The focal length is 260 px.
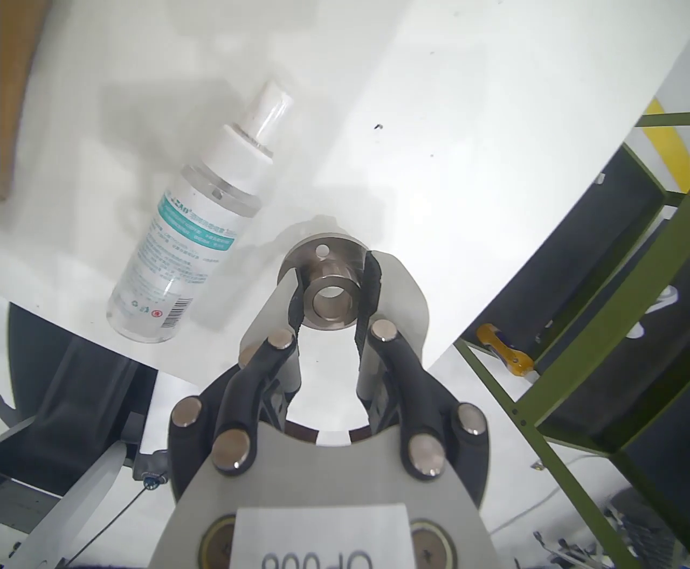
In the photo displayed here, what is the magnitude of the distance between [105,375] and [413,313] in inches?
28.98

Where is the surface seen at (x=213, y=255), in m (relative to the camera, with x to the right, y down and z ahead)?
(-0.057, -0.009, 0.121)

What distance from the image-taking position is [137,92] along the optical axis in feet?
0.387

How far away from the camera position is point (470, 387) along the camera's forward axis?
3.552 feet

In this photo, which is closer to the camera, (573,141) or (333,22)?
(333,22)

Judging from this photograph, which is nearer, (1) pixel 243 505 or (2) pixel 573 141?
(1) pixel 243 505

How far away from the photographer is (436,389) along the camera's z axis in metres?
0.074

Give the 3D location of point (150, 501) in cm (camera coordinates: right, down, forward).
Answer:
(-95.3, 118.0, 123.7)

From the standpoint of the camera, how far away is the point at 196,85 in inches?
4.67

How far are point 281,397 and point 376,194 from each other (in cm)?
11.1

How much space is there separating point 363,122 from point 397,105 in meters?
0.019

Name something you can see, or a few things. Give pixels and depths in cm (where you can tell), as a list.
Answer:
- white spray bottle (187, 230): 11.0 cm
- small metal bushing (330, 293)

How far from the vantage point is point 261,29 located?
0.366ft

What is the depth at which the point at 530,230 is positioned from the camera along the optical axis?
0.155 metres

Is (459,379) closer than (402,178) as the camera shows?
No

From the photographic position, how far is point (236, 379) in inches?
2.82

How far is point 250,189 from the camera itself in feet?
0.390

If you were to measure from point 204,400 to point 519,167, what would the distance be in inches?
7.28
